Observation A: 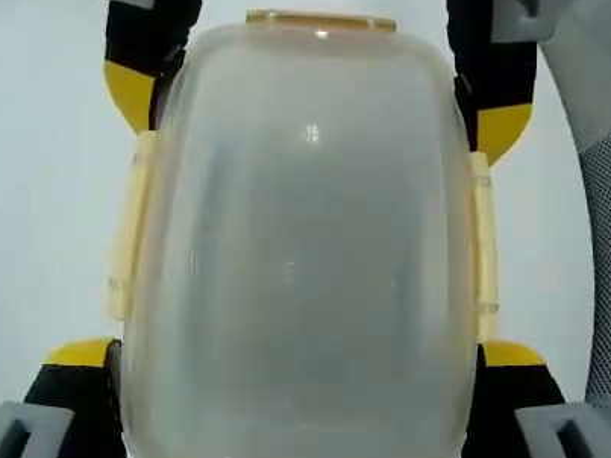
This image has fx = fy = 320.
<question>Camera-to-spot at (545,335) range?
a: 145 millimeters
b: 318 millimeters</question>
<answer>a</answer>
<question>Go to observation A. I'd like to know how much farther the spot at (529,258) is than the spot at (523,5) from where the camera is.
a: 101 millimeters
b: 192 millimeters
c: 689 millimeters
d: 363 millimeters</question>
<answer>a</answer>
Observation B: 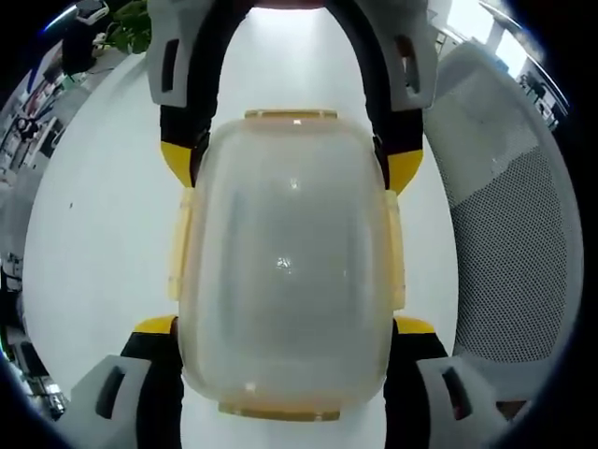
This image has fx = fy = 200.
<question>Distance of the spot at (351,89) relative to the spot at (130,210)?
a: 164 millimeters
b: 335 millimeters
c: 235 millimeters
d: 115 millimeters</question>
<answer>b</answer>
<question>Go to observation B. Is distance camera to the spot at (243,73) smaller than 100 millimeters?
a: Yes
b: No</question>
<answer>b</answer>
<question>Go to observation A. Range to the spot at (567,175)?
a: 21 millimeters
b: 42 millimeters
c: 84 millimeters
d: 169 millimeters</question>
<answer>d</answer>
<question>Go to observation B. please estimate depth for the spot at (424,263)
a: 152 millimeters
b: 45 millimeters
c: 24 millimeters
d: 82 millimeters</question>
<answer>a</answer>
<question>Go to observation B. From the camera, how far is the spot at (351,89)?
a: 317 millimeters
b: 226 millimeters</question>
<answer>b</answer>
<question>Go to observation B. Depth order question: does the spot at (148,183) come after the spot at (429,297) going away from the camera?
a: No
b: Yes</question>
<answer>b</answer>
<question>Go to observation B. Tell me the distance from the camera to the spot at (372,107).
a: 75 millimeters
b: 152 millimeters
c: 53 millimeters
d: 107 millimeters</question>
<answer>a</answer>
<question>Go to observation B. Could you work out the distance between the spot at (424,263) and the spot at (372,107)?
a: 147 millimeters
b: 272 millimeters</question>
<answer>a</answer>
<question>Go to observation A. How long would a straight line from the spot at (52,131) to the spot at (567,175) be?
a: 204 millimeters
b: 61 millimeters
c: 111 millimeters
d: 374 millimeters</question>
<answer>d</answer>
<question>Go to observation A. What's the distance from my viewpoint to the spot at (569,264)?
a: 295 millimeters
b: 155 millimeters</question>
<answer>b</answer>
